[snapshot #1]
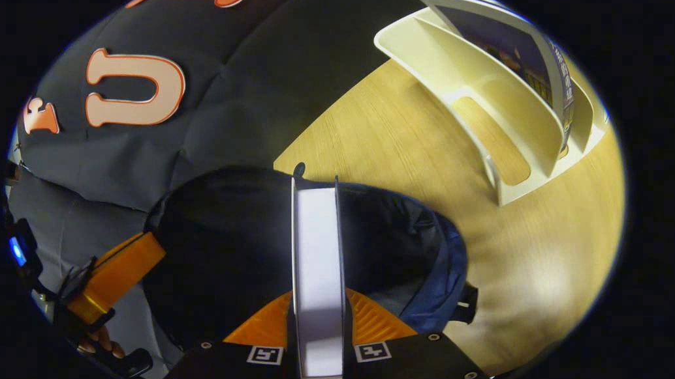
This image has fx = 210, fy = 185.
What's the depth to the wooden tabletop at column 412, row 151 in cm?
35.4
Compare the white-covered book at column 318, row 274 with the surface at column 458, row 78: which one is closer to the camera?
white-covered book at column 318, row 274
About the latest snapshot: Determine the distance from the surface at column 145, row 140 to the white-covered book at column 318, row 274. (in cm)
63.5
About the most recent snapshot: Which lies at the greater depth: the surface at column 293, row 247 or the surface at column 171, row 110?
surface at column 171, row 110
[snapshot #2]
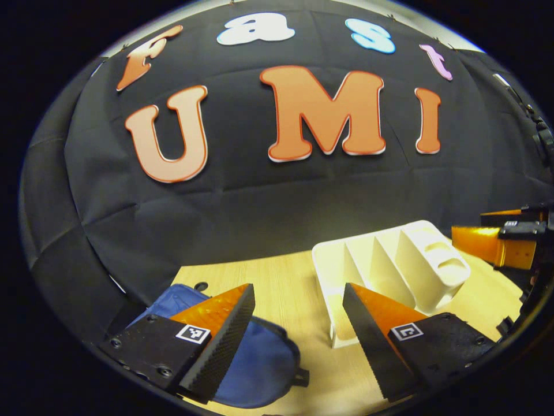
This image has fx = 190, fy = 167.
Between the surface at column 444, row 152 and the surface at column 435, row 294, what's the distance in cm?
64.1
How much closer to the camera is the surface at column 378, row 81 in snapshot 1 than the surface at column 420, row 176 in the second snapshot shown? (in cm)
9.7
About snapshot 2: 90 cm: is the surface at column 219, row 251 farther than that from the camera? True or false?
false
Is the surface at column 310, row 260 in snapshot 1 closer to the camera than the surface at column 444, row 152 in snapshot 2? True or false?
true
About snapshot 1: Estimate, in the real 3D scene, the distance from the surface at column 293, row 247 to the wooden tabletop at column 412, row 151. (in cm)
30.0
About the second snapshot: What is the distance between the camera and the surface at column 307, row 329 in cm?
36.8
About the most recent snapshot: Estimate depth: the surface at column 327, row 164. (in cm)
51.0
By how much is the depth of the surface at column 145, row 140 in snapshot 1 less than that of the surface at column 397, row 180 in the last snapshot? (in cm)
15.3
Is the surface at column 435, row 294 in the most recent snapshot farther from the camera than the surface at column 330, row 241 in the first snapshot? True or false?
true
